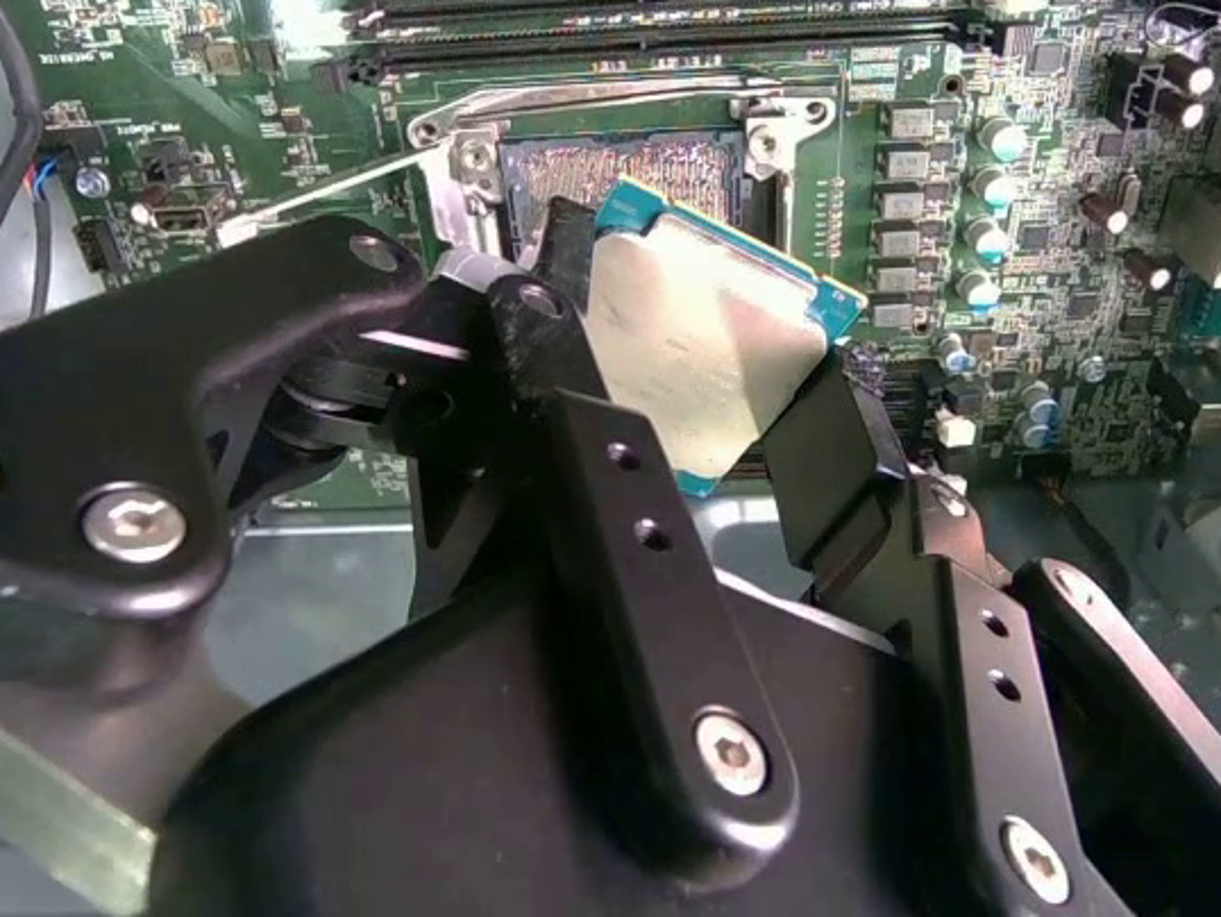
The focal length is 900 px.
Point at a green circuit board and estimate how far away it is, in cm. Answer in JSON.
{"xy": [248, 7], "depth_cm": 20.4}
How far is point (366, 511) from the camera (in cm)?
28.4
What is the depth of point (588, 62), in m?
0.207
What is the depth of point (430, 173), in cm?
21.2
